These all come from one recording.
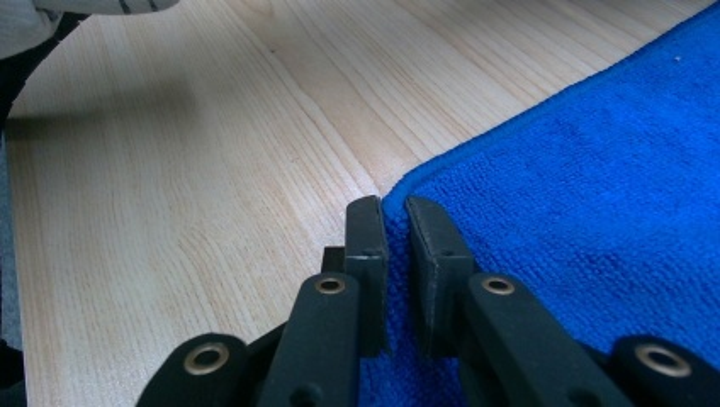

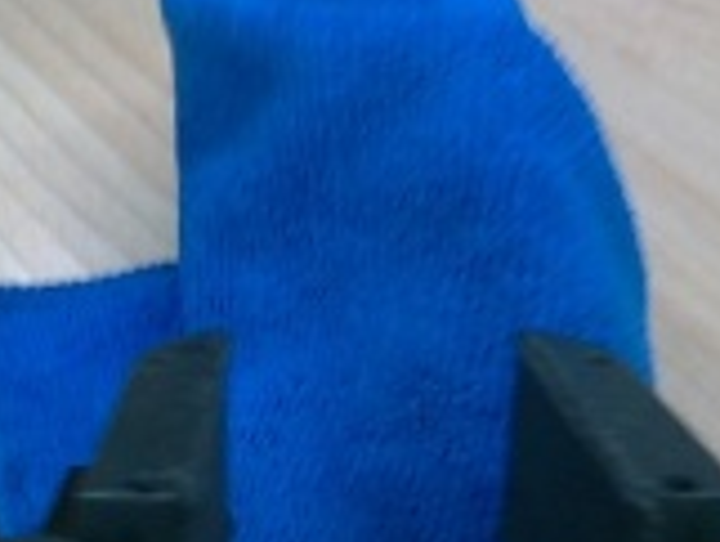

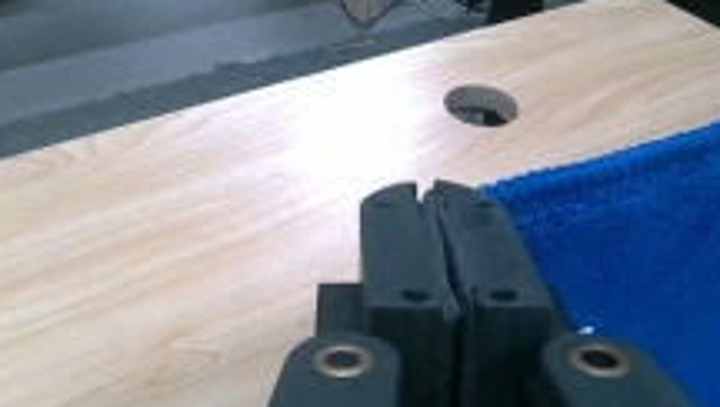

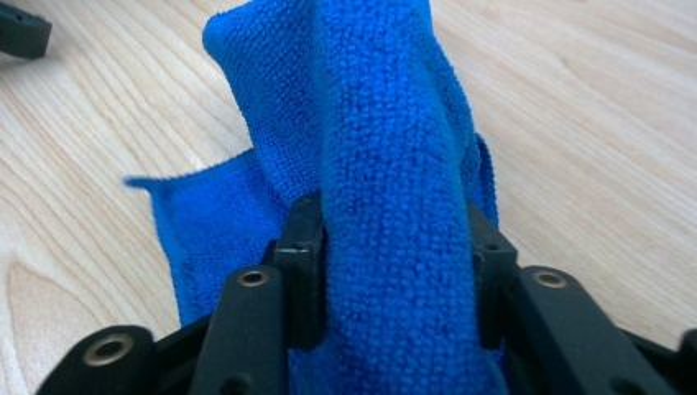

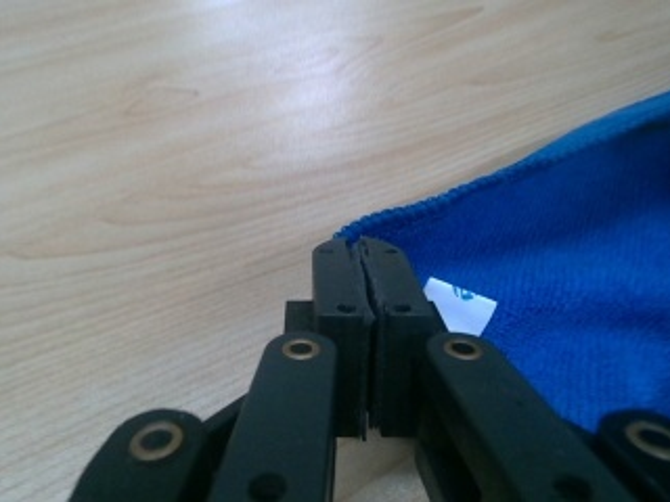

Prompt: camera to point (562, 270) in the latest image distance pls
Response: 5.1 in.

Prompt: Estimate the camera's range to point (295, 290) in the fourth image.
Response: 2.9 in.

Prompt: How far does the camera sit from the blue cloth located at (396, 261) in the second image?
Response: 5.2 in.

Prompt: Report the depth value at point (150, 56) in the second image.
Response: 9.6 in.

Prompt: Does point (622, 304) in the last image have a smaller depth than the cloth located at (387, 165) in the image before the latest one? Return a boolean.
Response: False

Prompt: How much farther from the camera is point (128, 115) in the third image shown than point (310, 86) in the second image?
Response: 51.1 in.

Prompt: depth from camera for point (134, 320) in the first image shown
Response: 4.4 in.

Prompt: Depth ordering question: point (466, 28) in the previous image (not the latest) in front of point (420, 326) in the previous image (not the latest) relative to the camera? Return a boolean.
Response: False

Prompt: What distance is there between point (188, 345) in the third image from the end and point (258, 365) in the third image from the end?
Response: 1.3 in.

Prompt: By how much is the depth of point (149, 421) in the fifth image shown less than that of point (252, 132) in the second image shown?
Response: 3.5 in.

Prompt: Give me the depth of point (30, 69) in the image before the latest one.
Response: 7.1 in.

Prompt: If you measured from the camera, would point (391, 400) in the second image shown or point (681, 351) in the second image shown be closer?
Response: Point (391, 400) in the second image shown.

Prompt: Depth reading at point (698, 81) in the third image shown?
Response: 20.7 in.

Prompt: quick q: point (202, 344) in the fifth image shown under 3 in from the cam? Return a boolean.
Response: False

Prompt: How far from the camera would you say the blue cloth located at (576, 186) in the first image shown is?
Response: 4.0 in.

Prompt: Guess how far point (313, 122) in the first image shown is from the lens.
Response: 5.8 in.

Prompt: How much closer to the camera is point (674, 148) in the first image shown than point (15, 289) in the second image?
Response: 3.1 in.

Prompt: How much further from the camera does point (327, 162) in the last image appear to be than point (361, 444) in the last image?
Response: 2.4 in.

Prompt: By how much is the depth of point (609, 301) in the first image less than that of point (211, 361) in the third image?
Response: 9.1 in.

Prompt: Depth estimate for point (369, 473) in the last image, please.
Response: 4.5 in.

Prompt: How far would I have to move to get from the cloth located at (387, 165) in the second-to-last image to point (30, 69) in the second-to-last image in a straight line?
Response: 8.3 in.

